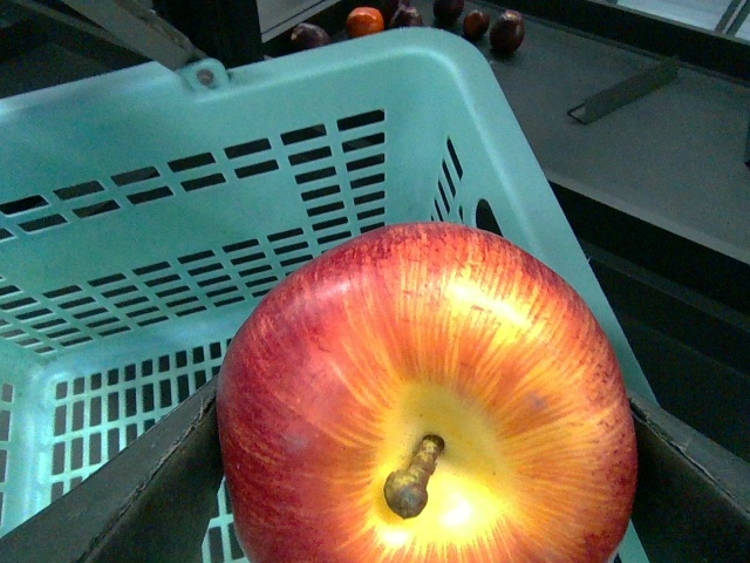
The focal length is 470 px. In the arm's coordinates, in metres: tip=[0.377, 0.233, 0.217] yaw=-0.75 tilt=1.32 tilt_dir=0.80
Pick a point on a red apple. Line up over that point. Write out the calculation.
Red apple: at (428, 400)
Spot straight below the gripper: (411, 391)
Gap right in the image ≈ -0.002 m
Gap up in the image ≈ -0.017 m
Image right, in the arm's axes = (cos(yaw), sin(yaw)) = (cos(-0.75), sin(-0.75)) = (0.732, -0.682)
Image up, in the arm's axes = (-sin(yaw), cos(yaw)) = (0.682, 0.732)
Move = gap right × image right + gap up × image up = -0.002 × (0.732, -0.682) + (-0.017) × (0.682, 0.732) = (-0.013, -0.011) m
New position = tip + move = (0.377, 0.233) + (-0.013, -0.011) = (0.364, 0.222) m
Length of the move = √((-0.013)² + (-0.011)²) = 0.017 m
Already lined up (within 0.02 m)? 0.017 < 0.02, so yes
